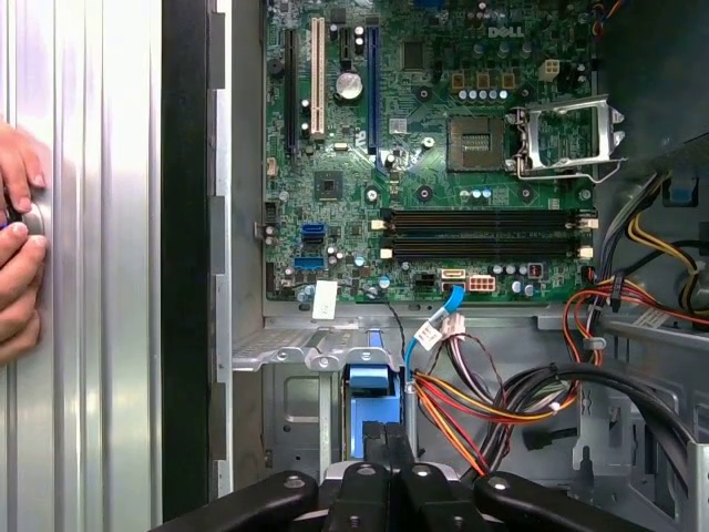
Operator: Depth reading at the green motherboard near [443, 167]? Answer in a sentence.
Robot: The camera is 0.326 metres from the green motherboard near [443, 167].
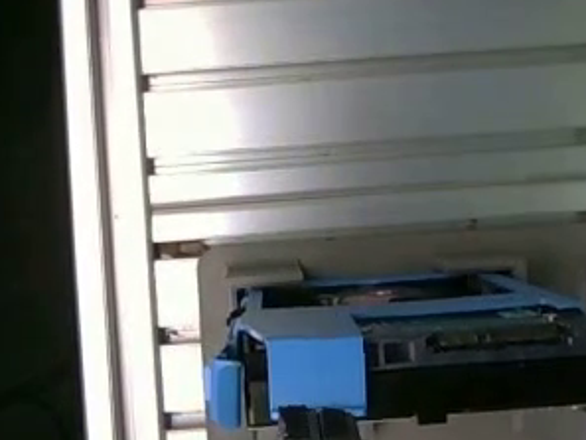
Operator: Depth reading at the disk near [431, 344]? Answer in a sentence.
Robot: The camera is 0.218 metres from the disk near [431, 344].
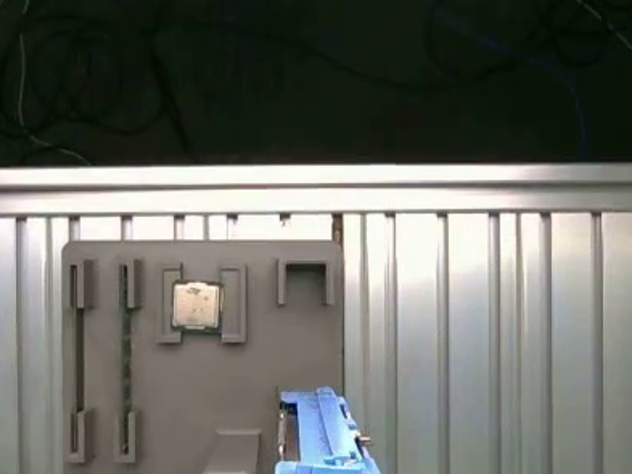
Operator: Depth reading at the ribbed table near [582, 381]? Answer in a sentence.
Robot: The camera is 0.488 metres from the ribbed table near [582, 381].
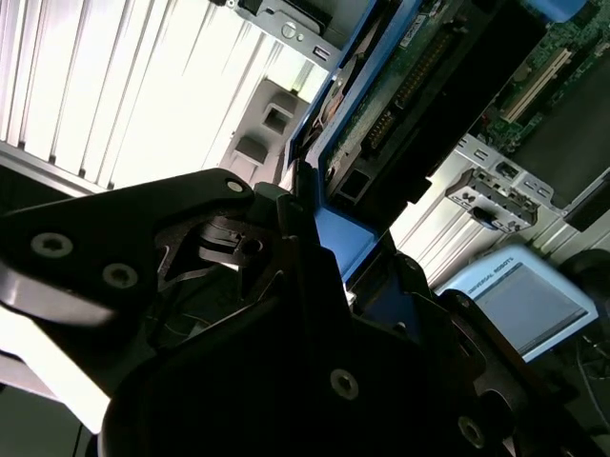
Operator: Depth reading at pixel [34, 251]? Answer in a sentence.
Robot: The camera is 0.065 metres from pixel [34, 251].
